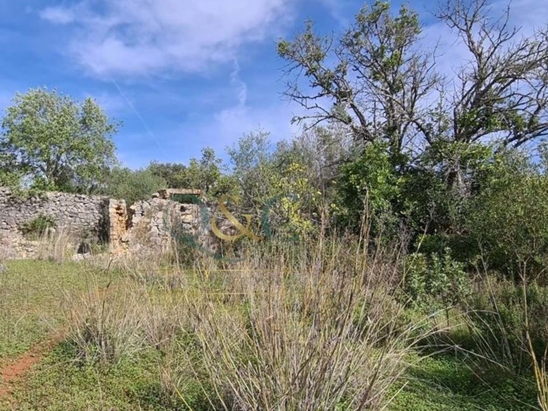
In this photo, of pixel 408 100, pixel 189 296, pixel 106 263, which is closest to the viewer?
pixel 189 296

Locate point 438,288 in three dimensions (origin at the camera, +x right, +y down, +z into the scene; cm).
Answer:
(227, 122, 546)

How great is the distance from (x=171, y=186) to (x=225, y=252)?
19.0 meters

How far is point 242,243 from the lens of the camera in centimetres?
378

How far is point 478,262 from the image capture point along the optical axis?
640cm

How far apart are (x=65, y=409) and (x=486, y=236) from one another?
6244 millimetres

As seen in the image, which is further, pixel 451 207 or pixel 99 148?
pixel 99 148

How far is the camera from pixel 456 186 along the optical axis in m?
8.05

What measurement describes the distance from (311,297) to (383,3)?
10.6m

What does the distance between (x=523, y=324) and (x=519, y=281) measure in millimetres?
1943

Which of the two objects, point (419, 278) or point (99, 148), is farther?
point (99, 148)

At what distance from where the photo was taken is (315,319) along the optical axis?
85.8 inches

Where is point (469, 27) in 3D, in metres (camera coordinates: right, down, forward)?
(4.79, -4.36, 10.52)

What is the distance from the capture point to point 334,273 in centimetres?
234

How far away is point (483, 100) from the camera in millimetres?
10170

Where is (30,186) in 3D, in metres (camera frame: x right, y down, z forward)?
(-9.63, -0.70, 13.64)

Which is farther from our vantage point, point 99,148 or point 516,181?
point 99,148

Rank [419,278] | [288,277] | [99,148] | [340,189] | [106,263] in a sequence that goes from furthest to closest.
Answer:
1. [99,148]
2. [340,189]
3. [106,263]
4. [419,278]
5. [288,277]

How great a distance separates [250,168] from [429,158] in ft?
26.6

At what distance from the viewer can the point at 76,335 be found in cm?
347

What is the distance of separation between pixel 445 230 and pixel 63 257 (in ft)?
30.2

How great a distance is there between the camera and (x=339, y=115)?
37.4 ft

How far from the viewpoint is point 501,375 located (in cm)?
337
